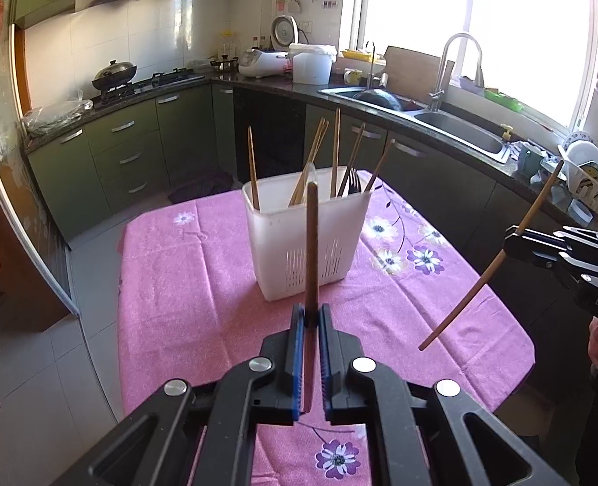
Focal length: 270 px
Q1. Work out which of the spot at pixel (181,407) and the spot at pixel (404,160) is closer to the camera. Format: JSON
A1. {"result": "spot at pixel (181,407)"}

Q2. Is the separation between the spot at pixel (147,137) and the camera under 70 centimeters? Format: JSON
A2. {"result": false}

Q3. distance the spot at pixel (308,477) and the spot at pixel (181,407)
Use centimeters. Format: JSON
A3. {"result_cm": 24.8}

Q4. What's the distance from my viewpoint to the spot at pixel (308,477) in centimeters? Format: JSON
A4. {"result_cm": 20.2}

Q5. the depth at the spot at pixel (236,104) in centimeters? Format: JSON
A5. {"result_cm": 141.3}

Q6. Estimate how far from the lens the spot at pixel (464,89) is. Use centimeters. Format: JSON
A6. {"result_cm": 96.2}

